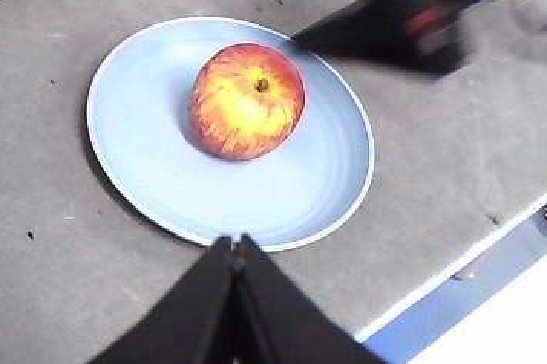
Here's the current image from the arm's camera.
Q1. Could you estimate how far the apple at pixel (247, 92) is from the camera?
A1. 44.4 cm

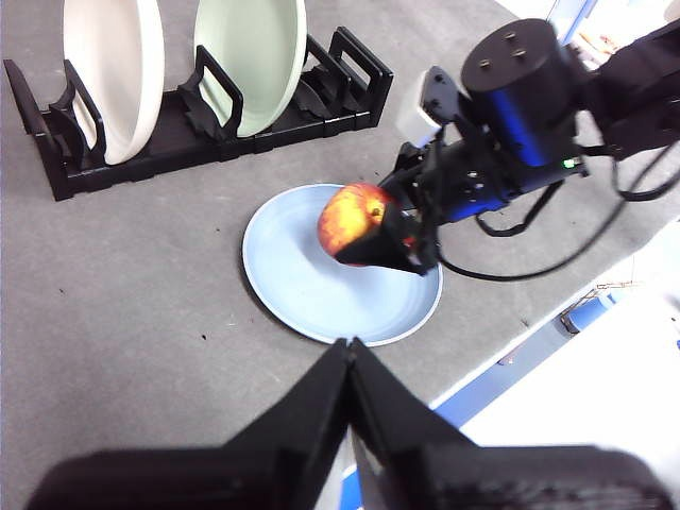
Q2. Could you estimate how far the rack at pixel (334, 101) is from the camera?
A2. 61.4 cm

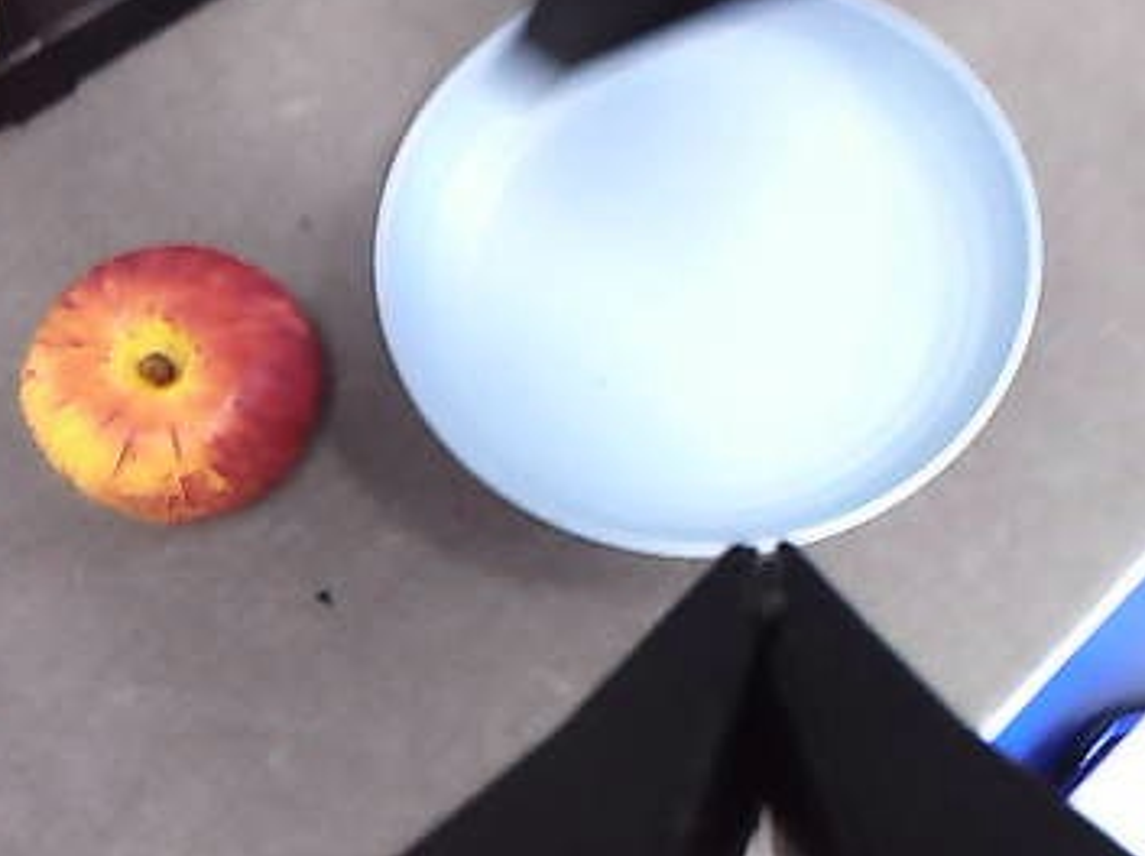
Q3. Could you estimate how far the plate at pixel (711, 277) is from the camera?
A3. 45.1 cm

